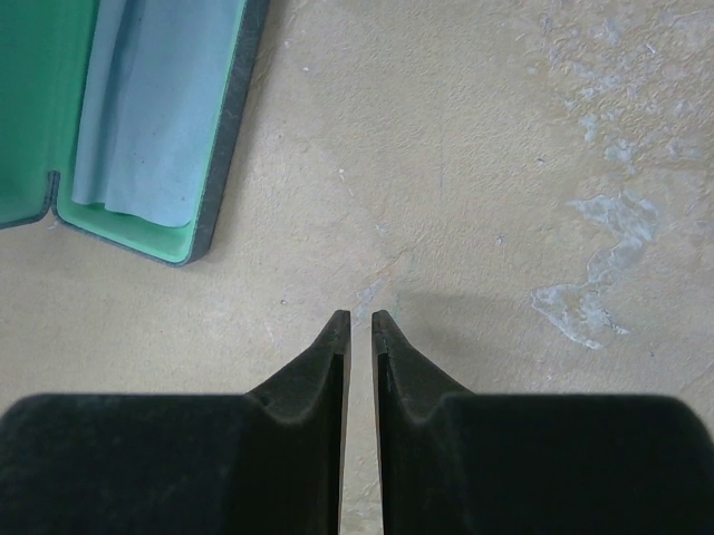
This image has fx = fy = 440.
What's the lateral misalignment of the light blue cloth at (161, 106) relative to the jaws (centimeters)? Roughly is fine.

left 8 centimeters

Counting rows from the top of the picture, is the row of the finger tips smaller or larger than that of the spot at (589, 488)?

smaller

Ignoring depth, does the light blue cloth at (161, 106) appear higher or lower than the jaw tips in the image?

higher

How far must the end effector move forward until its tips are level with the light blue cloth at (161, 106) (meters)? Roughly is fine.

0.08 meters

